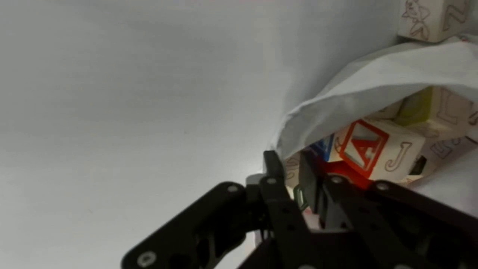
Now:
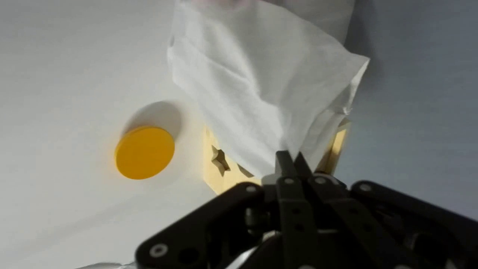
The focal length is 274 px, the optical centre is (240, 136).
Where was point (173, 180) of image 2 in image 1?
out of view
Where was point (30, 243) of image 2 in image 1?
out of view
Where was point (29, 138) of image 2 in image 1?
hidden
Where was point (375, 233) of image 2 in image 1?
on the gripper
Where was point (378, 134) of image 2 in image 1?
out of view
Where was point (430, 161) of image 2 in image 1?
out of view
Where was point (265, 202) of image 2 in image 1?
on the gripper
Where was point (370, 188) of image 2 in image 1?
on the gripper
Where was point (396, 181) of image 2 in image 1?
out of view
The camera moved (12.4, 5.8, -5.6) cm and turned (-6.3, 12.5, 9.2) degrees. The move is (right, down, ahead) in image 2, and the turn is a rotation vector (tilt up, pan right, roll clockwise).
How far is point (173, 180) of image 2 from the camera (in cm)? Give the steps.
Same point in image 1: out of view, so can't triangulate
Estimated depth ~ 40.5 cm
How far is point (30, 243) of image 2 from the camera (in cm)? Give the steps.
Same point in image 1: out of view, so can't triangulate
Estimated depth ~ 31.0 cm
